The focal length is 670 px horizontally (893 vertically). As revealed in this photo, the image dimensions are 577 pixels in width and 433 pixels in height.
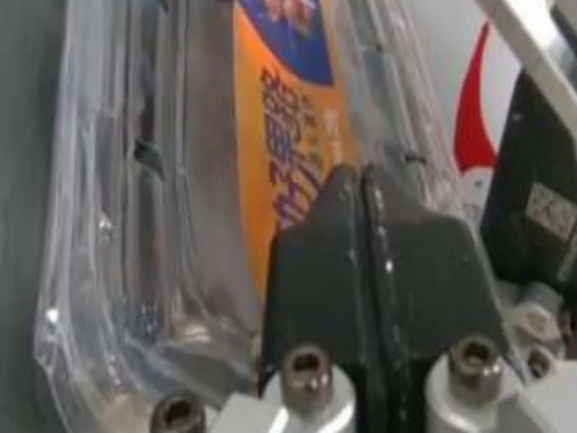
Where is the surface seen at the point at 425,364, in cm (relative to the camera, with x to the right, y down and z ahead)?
(1.9, 1.5, 9.2)

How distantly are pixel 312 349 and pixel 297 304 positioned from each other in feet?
0.046

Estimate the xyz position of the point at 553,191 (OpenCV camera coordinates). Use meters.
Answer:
(0.059, -0.004, 0.147)

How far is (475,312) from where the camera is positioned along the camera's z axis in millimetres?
98

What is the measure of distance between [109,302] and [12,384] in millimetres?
23

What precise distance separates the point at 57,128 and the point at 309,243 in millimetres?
62

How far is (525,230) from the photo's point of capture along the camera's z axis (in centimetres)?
15.7

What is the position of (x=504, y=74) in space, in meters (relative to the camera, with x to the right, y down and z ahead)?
(0.098, -0.049, 0.298)

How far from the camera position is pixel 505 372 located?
0.086m

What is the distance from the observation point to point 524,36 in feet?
0.375

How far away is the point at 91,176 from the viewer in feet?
0.463

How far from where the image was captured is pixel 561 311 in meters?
0.156

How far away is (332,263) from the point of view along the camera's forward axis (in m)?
0.110

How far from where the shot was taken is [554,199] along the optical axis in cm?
14.7

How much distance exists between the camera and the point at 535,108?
0.141m
